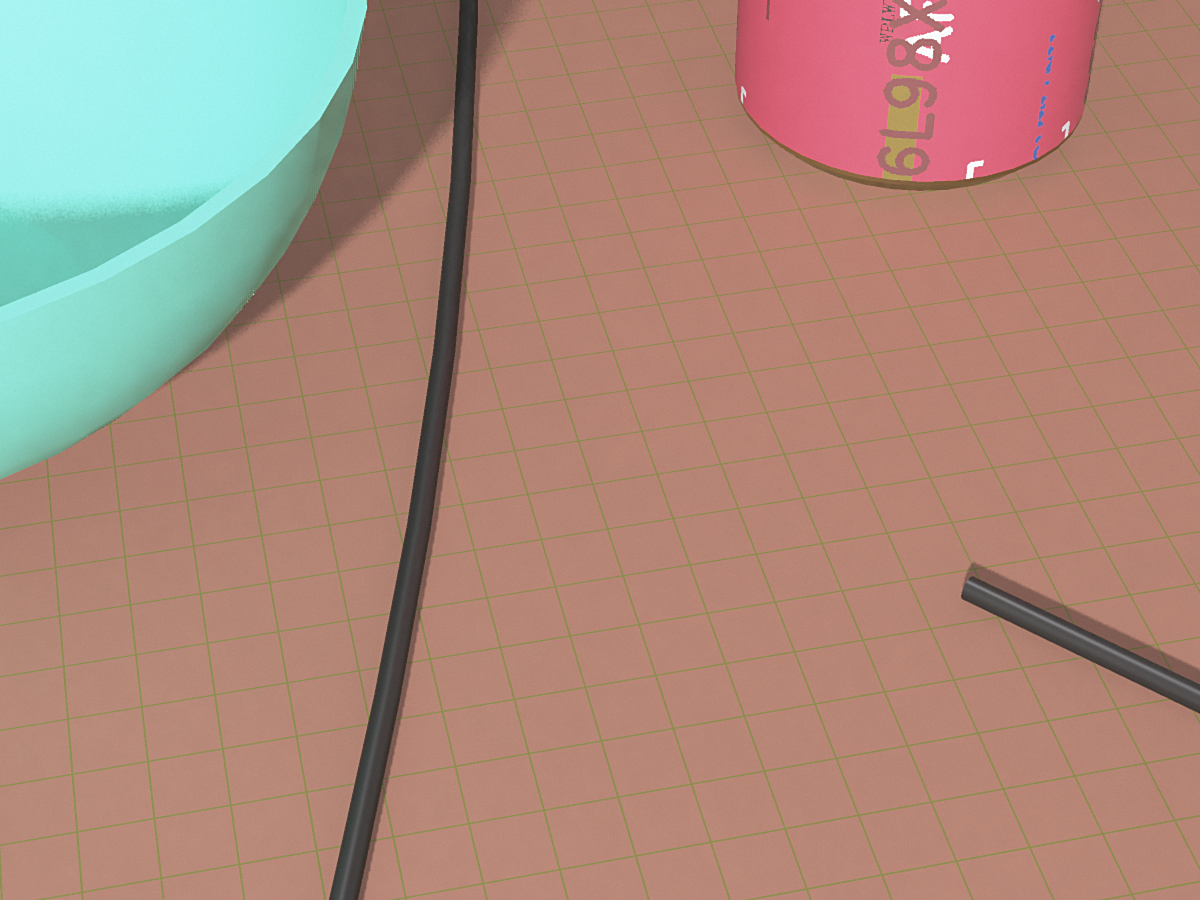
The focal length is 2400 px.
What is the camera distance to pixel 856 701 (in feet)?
1.125

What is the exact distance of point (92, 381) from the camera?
1.083ft

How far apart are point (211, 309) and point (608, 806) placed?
0.296 ft

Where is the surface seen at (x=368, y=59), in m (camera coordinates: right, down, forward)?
(-0.045, -0.076, 0.468)

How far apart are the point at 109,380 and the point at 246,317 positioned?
0.077 meters

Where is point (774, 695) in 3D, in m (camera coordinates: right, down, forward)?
(0.025, 0.035, 0.344)

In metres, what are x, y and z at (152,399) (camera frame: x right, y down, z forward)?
(-0.073, -0.008, 0.392)

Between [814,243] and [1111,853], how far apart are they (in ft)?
0.456

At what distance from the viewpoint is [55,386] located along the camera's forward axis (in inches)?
12.79

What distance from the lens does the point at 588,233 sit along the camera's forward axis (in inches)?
16.76

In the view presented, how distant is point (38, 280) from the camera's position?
40.9cm

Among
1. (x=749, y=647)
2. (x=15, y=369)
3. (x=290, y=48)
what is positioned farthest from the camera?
(x=290, y=48)

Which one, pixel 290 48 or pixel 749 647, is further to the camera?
pixel 290 48

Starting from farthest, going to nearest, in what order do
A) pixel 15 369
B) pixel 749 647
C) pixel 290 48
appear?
pixel 290 48
pixel 749 647
pixel 15 369

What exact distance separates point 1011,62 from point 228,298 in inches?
5.90

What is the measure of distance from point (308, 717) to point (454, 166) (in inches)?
5.15

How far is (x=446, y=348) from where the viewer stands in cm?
39.6

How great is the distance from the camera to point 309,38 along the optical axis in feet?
1.290

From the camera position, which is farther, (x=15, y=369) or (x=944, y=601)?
(x=944, y=601)

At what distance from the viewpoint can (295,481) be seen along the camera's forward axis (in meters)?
0.378

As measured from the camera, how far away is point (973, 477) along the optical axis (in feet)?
1.240

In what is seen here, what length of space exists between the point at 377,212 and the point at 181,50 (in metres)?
0.045
